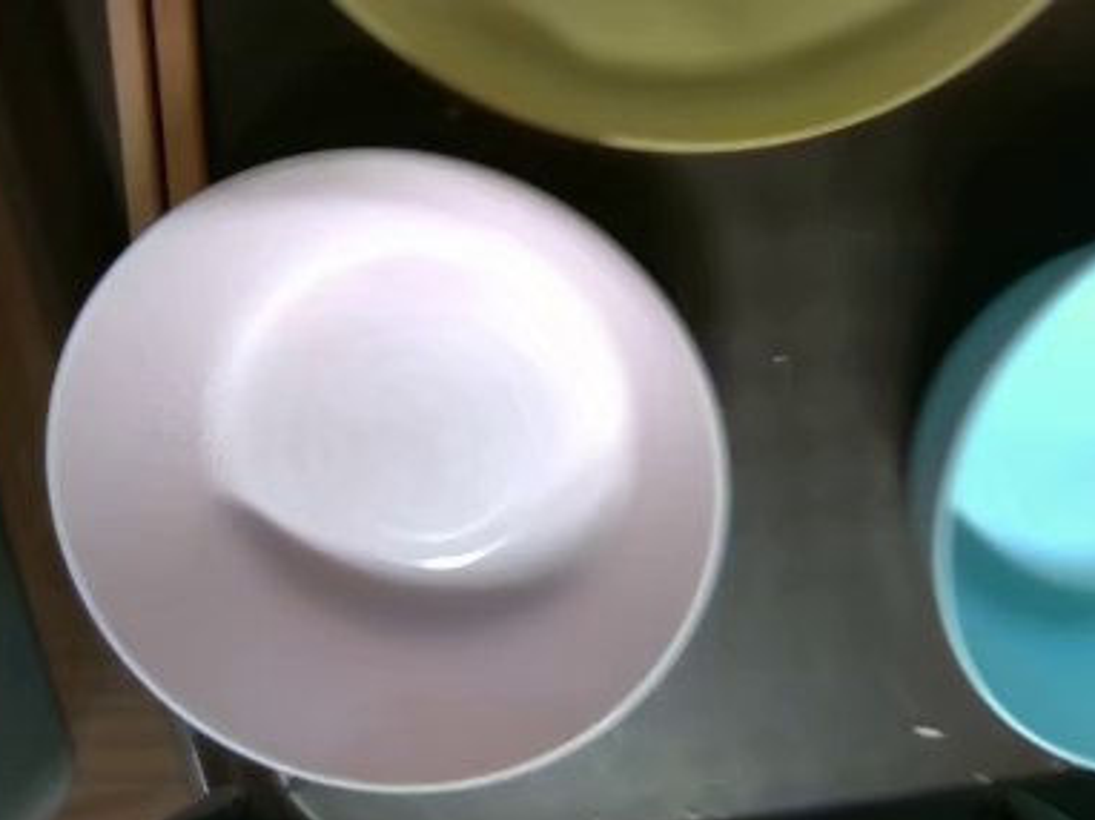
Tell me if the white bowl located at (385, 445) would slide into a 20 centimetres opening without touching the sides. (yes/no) Yes.
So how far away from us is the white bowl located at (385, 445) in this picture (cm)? That's 20.7 centimetres.
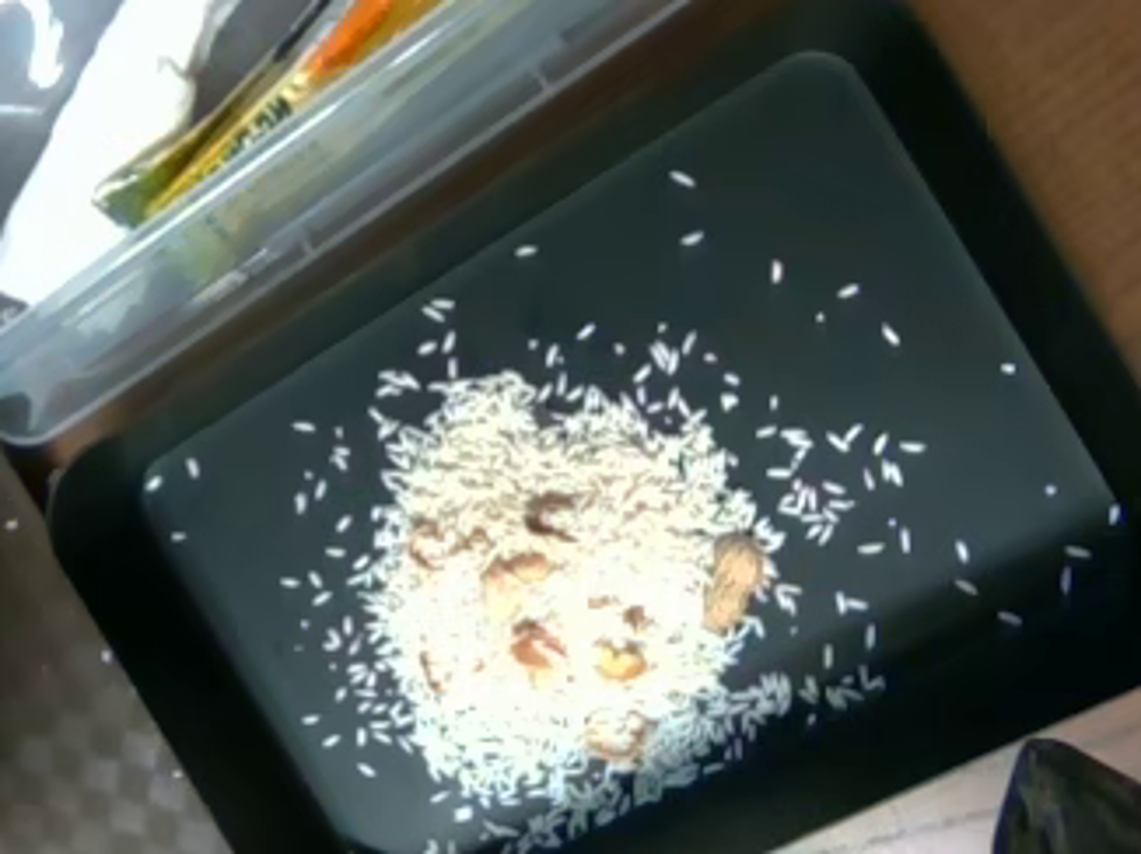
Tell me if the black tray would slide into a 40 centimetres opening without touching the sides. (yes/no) Yes.
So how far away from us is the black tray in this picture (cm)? That's 30.4 centimetres.
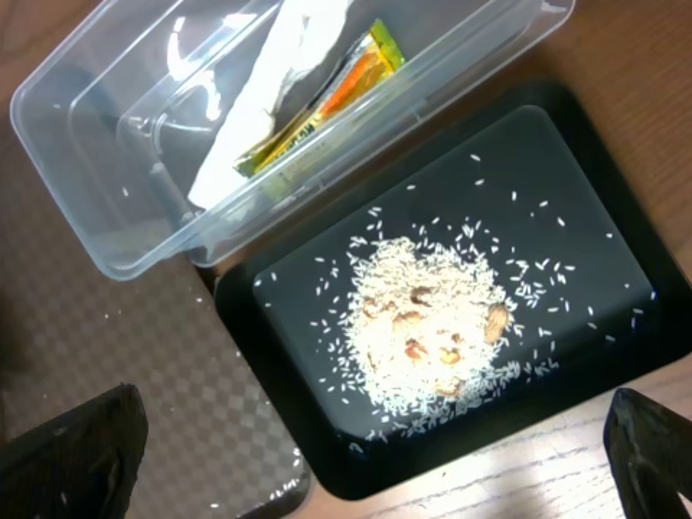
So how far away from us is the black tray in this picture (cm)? That's 30.6 centimetres.
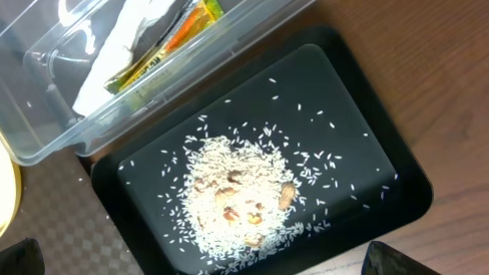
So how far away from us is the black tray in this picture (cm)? That's 30.5 centimetres.
